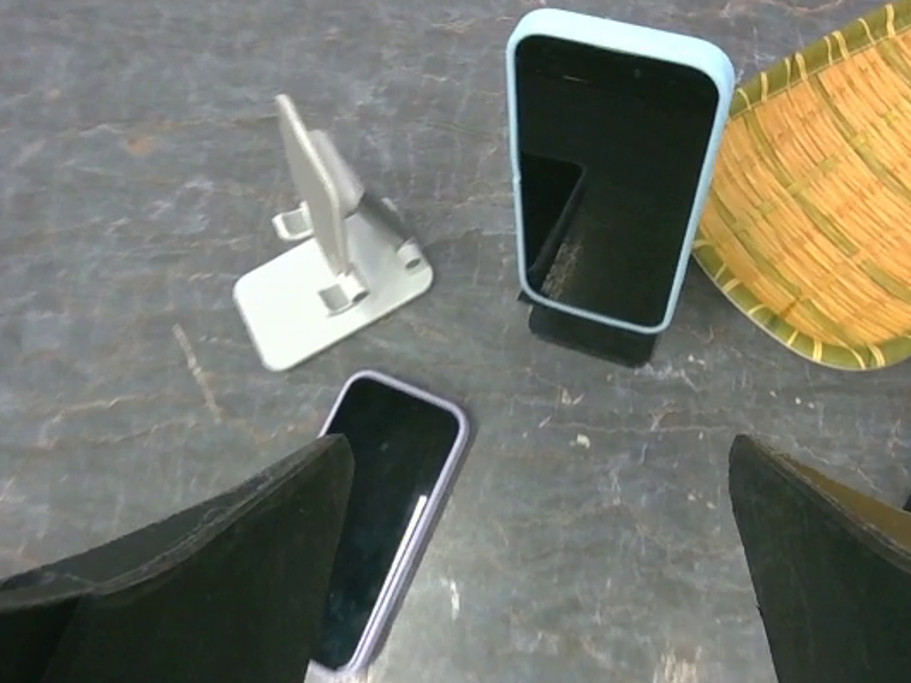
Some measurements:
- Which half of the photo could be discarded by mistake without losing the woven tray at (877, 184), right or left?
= left
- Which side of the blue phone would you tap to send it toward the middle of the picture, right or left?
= right
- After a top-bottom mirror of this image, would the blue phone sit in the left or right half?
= right
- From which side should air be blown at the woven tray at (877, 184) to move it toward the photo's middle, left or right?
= right
